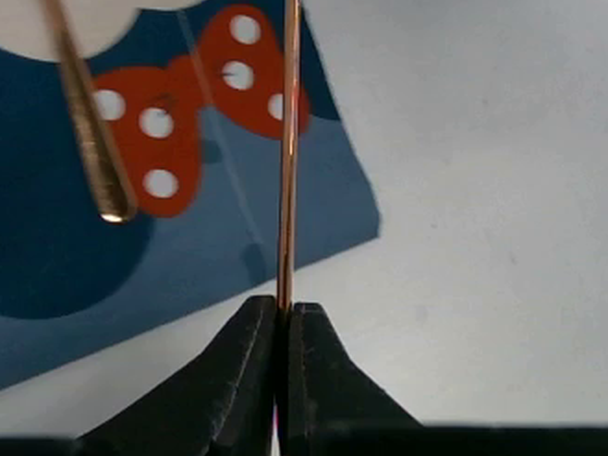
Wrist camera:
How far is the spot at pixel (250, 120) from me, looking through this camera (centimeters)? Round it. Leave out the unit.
25
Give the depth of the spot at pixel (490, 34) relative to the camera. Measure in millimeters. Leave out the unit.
314
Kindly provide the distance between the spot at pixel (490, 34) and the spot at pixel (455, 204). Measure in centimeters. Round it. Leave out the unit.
8
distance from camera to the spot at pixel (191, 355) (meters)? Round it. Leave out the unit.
0.23
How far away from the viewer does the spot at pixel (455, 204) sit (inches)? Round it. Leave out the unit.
12
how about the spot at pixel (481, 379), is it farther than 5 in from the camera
yes
